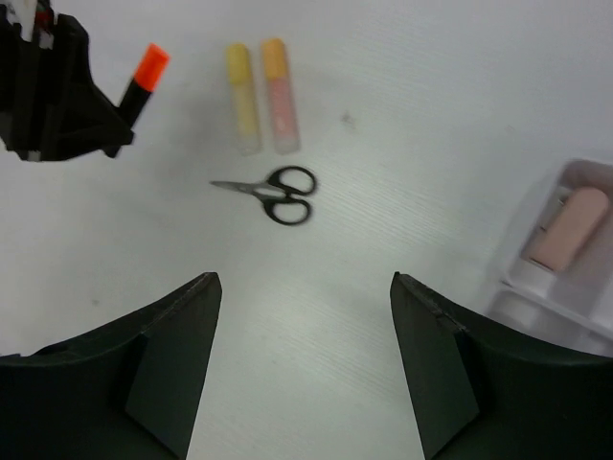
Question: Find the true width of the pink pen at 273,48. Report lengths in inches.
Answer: 0.9in

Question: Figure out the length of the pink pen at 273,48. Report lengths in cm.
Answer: It's 11.4cm long.

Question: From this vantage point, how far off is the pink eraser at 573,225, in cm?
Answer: Depth: 26.6cm.

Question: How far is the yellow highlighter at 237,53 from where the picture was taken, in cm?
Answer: Roughly 38.9cm from the viewpoint.

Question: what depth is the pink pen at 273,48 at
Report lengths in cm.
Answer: Somewhere near 37.4cm.

